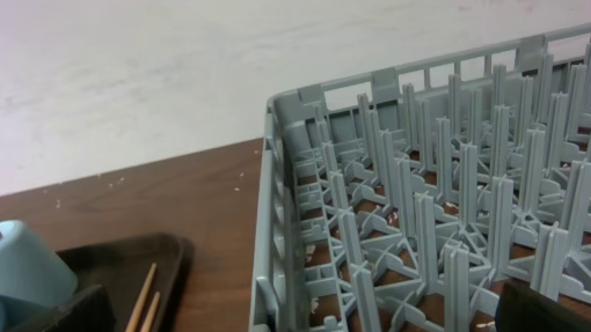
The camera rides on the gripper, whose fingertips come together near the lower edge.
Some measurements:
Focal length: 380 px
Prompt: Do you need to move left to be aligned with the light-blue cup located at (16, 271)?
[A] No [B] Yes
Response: [B] Yes

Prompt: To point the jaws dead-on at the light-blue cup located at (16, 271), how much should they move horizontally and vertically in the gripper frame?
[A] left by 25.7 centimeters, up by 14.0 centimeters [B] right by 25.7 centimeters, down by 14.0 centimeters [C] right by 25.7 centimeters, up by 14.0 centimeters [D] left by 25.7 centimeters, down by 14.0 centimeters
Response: [D] left by 25.7 centimeters, down by 14.0 centimeters

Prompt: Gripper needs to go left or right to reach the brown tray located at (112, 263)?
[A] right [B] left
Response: [B] left

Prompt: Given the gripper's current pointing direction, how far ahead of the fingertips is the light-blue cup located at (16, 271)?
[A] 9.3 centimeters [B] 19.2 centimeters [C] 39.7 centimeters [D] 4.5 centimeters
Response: [B] 19.2 centimeters

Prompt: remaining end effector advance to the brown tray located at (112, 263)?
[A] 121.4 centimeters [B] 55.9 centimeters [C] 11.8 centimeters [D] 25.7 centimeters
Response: [D] 25.7 centimeters

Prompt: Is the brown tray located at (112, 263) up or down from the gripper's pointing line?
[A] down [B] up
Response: [A] down

